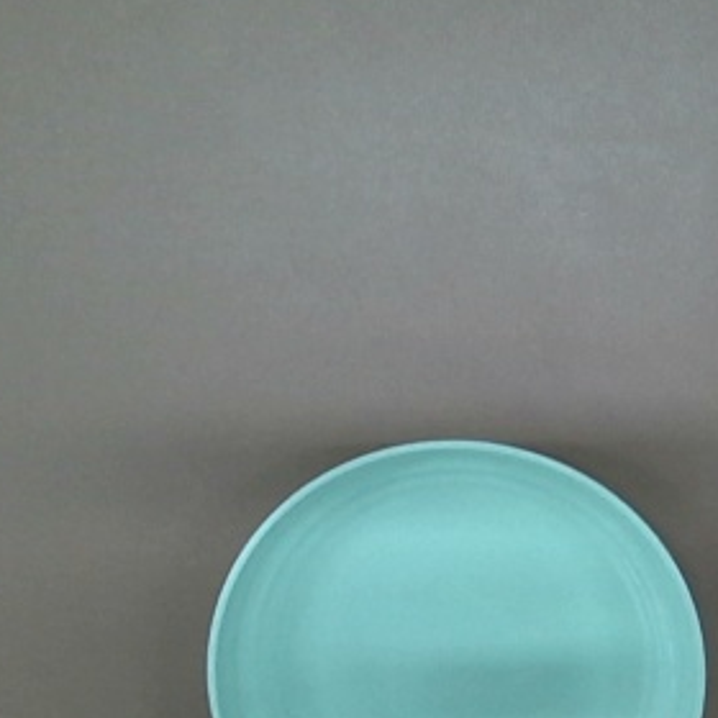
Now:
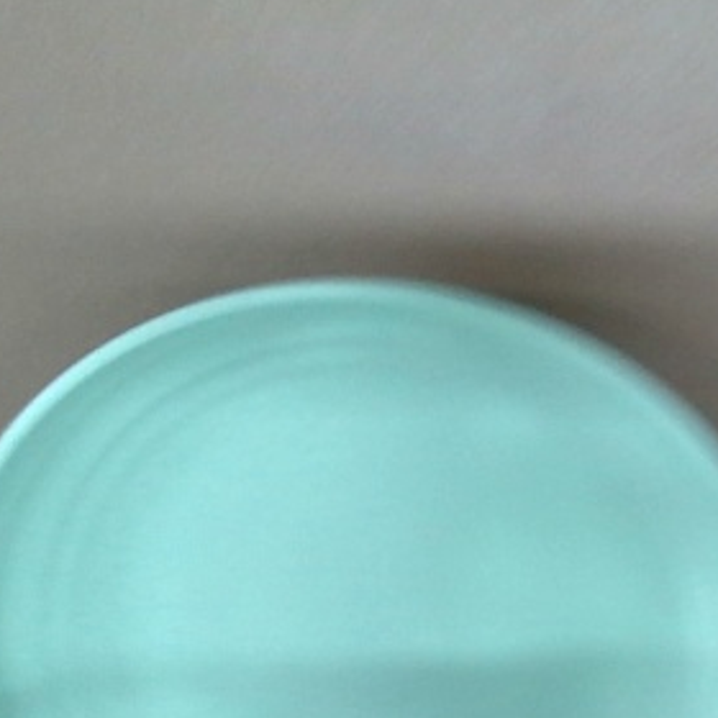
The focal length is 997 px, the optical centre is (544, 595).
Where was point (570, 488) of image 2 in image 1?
[566, 553]
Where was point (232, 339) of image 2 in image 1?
[379, 478]
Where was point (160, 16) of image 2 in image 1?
[342, 317]
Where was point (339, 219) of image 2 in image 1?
[434, 412]
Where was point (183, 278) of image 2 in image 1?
[348, 447]
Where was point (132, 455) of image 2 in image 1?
[318, 545]
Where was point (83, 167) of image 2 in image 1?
[297, 392]
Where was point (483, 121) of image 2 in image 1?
[510, 359]
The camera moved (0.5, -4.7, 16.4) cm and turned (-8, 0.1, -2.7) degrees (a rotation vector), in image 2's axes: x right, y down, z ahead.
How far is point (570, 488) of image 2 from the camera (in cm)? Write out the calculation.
Same point in image 1: (566, 553)
Lens distortion: small
Without the rotation = (566, 553) rotated by (8, -0.1, 2.7) degrees = (570, 413)
Disparity in y = 413 - 488 = -75 px
Pixels from centre = 413 - 595 = -182 px
Depth = (focal length · move down - pixels from centre · move ahead) / disparity = (997 · (-4.7) - (-182) · 16.4) / (-75) = (-4685.9 - (-2984.8)) / (-75) = -1701.1 / (-75) = 22.7 cm
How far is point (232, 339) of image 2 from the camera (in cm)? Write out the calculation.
Same point in image 1: (379, 478)
Lens distortion: small
Without the rotation = (379, 478) rotated by (8, -0.1, 2.7) degrees = (382, 326)
Disparity in x = 382 - 232 = 150 px
Pixels from centre = 382 - 544 = -162 px
Depth = (focal length · move right - pixels from centre · move ahead) / disparity = (997 · 0.5 - (-162) · 16.4) / 150 = (498.5 - (-2656.8)) / 150 = 3155.3 / 150 = 21.0 cm
